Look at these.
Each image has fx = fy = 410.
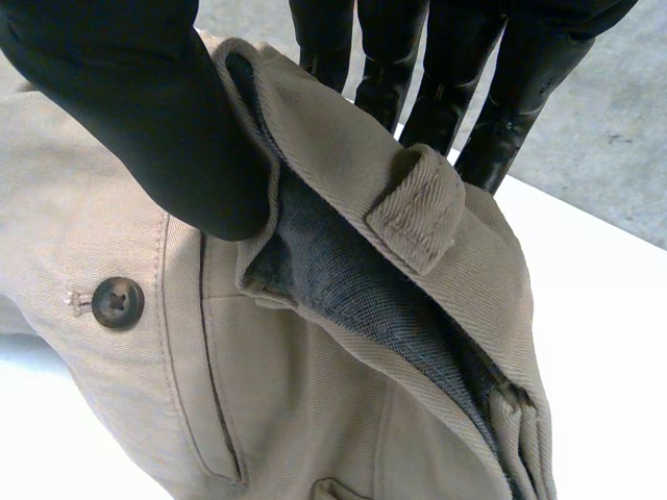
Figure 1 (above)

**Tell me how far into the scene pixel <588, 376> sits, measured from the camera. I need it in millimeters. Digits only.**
310

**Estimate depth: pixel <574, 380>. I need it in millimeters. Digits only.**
303

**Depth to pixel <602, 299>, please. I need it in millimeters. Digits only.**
411

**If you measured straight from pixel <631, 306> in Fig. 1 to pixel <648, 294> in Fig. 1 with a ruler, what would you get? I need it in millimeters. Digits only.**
61

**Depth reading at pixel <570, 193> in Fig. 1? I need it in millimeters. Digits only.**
605

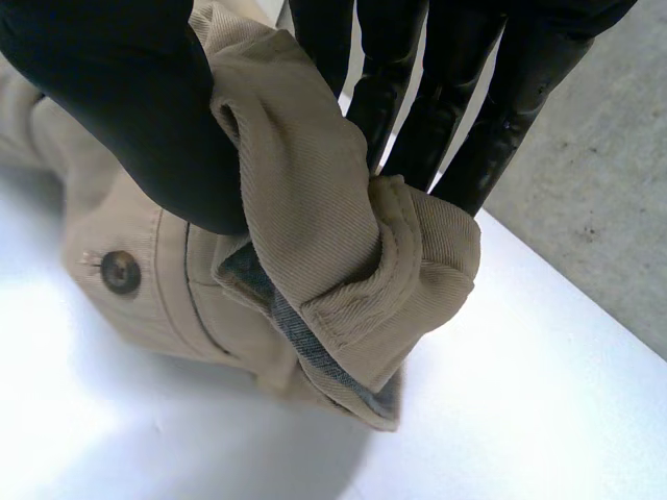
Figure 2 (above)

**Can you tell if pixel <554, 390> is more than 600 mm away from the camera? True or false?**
false

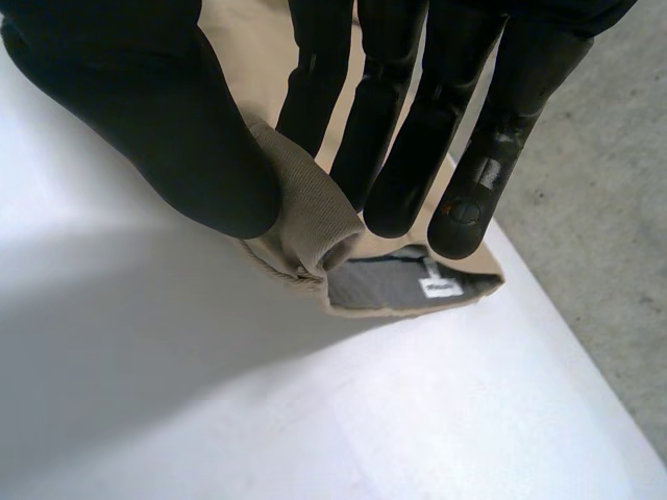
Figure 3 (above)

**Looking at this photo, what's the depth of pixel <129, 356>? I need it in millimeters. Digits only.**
148

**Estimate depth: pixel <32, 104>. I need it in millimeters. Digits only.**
178

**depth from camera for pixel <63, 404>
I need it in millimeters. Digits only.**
126

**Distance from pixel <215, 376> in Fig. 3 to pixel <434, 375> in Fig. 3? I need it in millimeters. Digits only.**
167

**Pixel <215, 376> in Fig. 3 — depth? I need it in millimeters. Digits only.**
167

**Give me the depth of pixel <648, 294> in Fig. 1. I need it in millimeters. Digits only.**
454

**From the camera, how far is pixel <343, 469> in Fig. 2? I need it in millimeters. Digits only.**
238

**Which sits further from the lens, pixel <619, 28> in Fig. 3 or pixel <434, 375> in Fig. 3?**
pixel <619, 28> in Fig. 3

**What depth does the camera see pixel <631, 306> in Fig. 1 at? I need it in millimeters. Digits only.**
416

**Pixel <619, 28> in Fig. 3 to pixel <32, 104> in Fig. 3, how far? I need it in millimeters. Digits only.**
672

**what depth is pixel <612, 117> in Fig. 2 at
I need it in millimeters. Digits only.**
565

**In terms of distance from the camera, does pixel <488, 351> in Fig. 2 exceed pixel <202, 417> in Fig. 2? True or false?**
true

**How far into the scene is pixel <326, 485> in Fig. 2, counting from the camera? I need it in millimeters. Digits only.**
226

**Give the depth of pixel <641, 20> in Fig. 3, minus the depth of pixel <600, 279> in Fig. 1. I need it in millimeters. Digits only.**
83

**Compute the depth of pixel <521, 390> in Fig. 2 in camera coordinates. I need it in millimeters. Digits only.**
367

